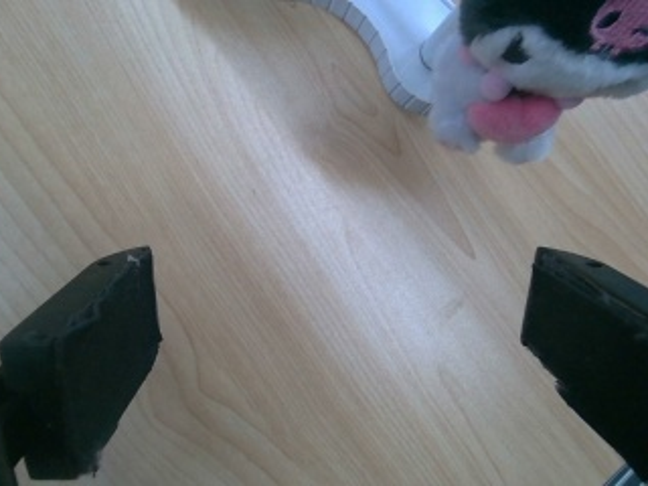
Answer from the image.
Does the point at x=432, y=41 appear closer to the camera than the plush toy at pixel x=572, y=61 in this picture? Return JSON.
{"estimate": false}
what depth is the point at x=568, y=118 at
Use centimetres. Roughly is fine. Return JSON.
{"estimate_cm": 27}
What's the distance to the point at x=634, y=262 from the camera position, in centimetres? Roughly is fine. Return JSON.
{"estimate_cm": 27}
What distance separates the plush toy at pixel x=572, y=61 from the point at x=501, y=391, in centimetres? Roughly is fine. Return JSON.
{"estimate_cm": 18}
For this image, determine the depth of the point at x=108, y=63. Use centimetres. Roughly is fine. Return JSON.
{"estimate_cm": 22}
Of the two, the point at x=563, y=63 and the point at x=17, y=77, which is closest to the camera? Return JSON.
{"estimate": "point at x=563, y=63"}
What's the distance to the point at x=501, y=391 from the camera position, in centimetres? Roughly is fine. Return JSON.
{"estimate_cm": 25}
